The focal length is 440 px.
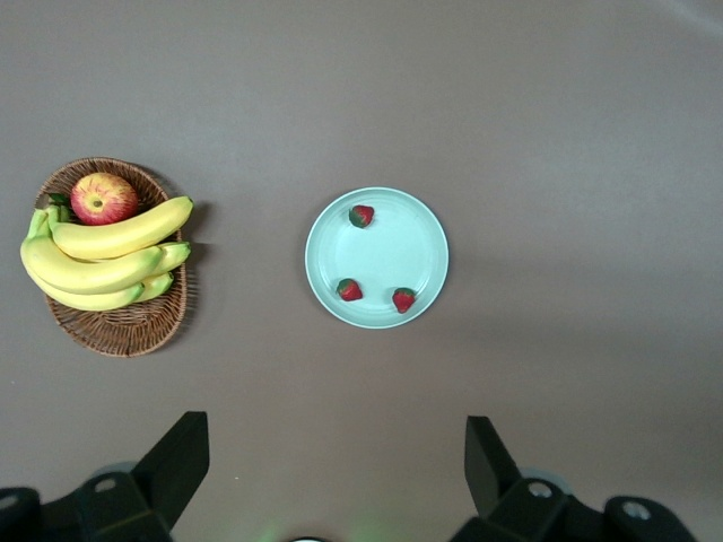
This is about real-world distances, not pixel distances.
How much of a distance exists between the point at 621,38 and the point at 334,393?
2.094 ft

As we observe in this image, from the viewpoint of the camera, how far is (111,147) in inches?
23.88

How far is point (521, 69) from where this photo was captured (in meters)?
0.587

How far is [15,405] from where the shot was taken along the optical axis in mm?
677

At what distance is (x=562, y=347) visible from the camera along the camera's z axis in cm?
65.7

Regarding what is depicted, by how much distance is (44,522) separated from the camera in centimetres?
9.8

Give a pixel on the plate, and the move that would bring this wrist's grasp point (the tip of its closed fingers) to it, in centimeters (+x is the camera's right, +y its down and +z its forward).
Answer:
(391,253), offset (4.8, -9.4, 46.3)

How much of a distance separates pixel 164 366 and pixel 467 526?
671 mm

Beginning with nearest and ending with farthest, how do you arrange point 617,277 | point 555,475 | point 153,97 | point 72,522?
point 72,522
point 153,97
point 617,277
point 555,475

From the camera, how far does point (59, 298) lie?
55.8 centimetres

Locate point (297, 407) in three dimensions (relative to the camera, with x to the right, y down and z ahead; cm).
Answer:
(-10.4, 20.3, 67.6)

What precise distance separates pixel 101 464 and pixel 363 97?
697mm

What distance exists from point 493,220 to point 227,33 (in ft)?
1.453

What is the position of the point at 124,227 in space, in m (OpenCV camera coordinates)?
(-0.302, -0.061, 0.547)

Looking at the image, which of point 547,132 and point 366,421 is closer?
point 547,132

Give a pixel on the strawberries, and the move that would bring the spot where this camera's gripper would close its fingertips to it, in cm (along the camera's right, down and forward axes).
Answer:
(349, 290), offset (-1.1, -4.1, 45.0)

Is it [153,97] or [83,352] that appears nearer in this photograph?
[153,97]

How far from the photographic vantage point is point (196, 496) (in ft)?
2.312

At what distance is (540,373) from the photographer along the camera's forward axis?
66.4 cm
